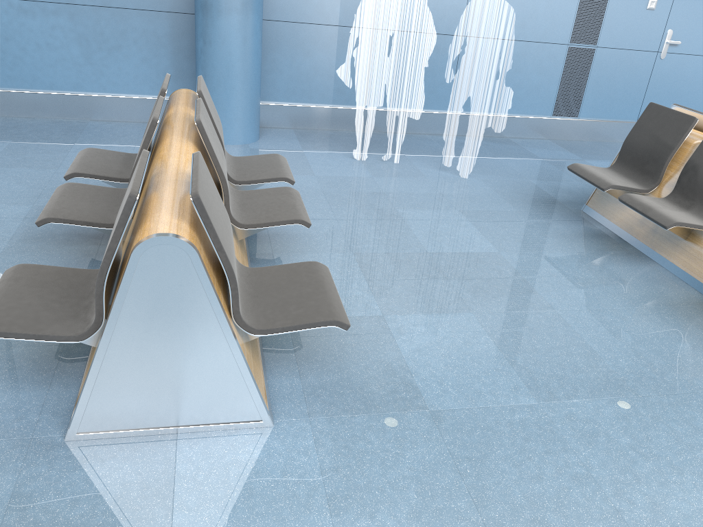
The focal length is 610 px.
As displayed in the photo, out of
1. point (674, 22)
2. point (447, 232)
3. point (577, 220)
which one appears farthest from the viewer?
point (674, 22)

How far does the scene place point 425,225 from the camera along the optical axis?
4.28 metres

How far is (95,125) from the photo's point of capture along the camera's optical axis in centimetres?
576

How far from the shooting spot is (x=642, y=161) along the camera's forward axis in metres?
4.39

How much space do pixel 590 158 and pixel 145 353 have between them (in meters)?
5.62

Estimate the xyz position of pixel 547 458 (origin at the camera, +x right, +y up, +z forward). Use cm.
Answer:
(74, -73, 229)

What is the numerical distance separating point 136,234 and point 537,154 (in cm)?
523

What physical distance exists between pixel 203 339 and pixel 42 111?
15.5 ft

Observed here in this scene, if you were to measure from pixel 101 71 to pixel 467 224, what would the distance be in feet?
12.5

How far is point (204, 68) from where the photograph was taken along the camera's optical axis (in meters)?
5.35

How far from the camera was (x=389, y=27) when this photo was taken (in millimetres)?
5060

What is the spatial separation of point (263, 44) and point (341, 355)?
416 centimetres

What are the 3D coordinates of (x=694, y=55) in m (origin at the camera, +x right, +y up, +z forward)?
(3.92, 2.38, 6.97)

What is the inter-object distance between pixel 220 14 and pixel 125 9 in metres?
1.09

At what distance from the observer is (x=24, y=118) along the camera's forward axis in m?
5.74

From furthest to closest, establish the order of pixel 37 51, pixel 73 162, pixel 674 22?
1. pixel 674 22
2. pixel 37 51
3. pixel 73 162

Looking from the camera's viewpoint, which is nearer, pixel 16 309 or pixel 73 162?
pixel 16 309

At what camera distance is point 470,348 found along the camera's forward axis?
291cm

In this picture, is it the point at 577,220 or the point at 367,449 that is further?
the point at 577,220

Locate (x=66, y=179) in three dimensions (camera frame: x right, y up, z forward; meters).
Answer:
(-1.59, 0.47, 3.39)

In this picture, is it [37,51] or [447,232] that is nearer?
[447,232]

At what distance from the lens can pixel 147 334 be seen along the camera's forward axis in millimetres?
2021

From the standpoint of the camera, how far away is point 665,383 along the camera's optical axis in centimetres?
281
